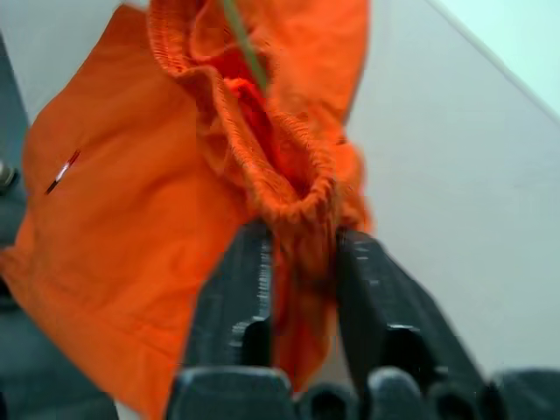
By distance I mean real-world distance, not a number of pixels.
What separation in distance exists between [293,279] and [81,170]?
0.179 meters

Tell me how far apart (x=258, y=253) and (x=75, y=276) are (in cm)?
15.1

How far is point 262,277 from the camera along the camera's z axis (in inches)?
2.63

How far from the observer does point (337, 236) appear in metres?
0.081

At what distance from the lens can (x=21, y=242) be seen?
0.692 ft

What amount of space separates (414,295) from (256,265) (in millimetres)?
32

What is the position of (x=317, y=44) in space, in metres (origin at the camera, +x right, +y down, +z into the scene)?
(0.025, -0.098, 0.203)

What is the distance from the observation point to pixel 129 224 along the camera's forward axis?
18.7 centimetres

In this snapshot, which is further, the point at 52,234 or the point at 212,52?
the point at 52,234

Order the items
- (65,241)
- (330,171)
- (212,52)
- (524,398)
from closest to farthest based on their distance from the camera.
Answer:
1. (524,398)
2. (330,171)
3. (212,52)
4. (65,241)

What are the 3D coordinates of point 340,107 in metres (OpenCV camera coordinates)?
(0.037, -0.058, 0.194)

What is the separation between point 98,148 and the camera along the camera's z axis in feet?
0.702

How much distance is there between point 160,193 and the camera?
193mm

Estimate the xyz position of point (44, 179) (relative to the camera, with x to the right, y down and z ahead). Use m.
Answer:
(-0.145, -0.019, 0.215)

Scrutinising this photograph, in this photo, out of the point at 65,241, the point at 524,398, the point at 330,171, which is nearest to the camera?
the point at 524,398

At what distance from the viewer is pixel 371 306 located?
0.212ft

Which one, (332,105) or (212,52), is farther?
(332,105)

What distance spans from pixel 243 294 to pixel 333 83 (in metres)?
0.165

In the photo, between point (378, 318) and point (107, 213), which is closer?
point (378, 318)

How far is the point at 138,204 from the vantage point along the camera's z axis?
192 millimetres

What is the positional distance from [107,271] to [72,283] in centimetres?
2.2

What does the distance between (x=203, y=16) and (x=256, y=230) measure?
101mm

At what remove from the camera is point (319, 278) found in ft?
0.281
